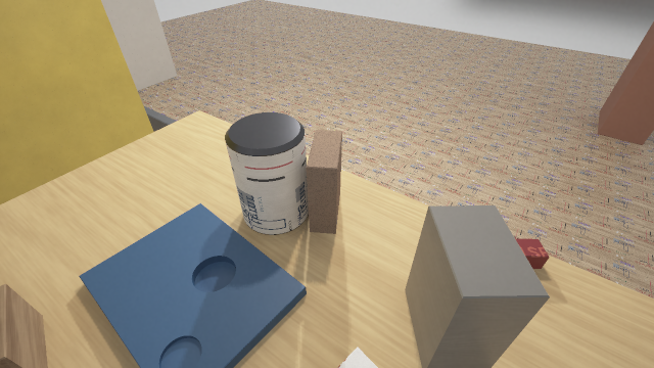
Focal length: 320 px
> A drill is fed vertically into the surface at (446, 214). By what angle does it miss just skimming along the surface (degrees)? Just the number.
90
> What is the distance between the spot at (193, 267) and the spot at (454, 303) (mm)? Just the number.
228
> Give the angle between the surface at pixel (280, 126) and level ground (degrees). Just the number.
0
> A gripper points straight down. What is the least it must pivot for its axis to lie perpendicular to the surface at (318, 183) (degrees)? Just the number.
90
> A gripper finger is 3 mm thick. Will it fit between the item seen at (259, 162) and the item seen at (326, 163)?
yes
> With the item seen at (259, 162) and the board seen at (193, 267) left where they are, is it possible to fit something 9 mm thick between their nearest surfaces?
yes
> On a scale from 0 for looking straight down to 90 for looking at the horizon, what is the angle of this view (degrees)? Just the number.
50
